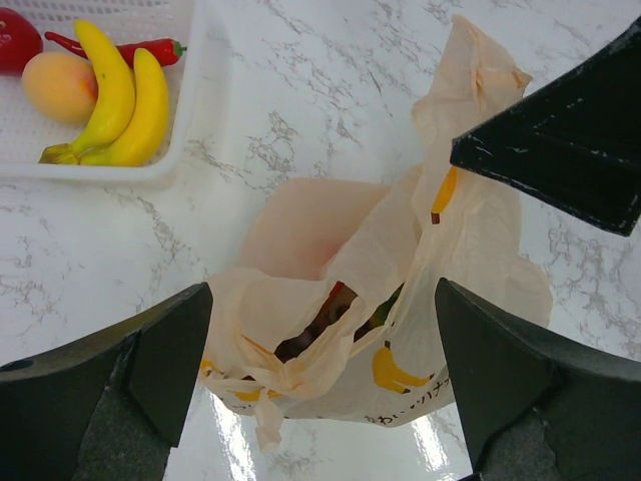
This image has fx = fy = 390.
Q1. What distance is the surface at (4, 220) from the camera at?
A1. Its depth is about 44.5 cm.

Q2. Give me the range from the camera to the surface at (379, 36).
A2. 58.2 cm from the camera.

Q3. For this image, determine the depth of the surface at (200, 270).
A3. That's 44.8 cm.

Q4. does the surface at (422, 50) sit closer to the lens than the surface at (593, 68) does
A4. no

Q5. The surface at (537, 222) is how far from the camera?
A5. Depth: 50.7 cm.

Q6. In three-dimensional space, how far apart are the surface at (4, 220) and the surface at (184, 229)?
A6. Looks like 20.3 cm.

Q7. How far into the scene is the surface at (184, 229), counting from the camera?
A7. Approximately 46.1 cm.

